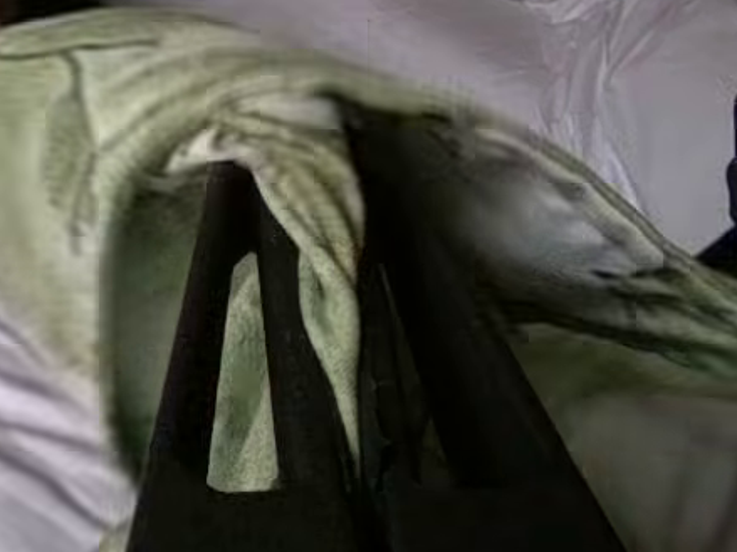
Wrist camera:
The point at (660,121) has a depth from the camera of 1.30 metres.
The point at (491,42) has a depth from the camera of 1.49 metres.
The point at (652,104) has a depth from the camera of 1.31 metres.
